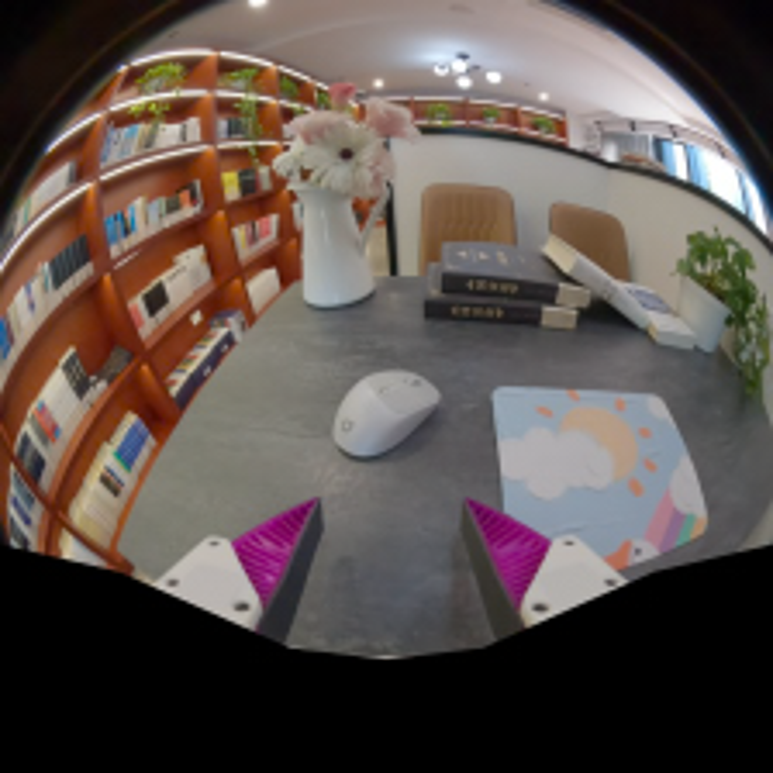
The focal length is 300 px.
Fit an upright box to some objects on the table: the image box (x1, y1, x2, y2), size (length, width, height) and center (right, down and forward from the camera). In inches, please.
- white computer mouse: [331, 369, 442, 459], [3.8, 2.2, 1.6], [0.0, 0.9, 10.6] in

